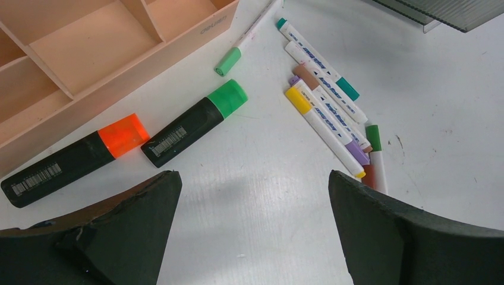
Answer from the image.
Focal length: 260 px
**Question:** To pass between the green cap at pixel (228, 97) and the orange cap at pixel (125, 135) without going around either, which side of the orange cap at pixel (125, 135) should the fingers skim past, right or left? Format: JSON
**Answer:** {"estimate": "right"}

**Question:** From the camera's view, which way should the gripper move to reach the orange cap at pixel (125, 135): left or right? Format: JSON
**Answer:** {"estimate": "left"}

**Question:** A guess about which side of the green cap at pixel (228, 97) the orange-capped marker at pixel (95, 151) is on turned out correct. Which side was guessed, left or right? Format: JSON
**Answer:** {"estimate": "left"}

